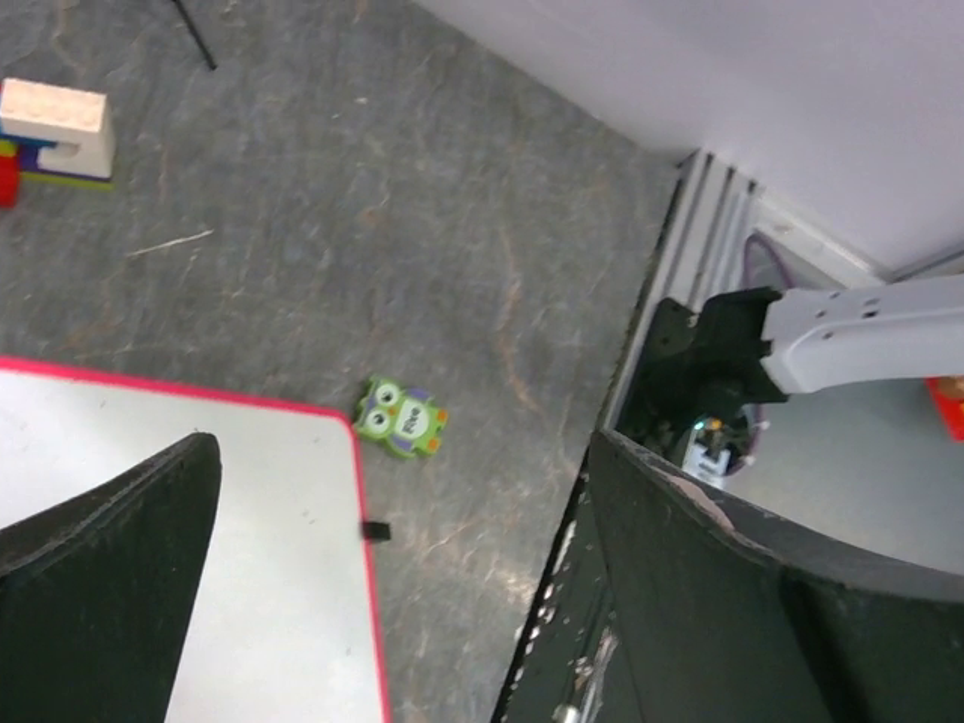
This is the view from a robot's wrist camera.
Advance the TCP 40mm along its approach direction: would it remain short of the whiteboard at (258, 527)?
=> yep
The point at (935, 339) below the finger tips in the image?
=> Nope.
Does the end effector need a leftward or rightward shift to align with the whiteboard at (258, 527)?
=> Going by the photo, left.
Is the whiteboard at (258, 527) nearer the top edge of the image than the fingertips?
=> Nope.
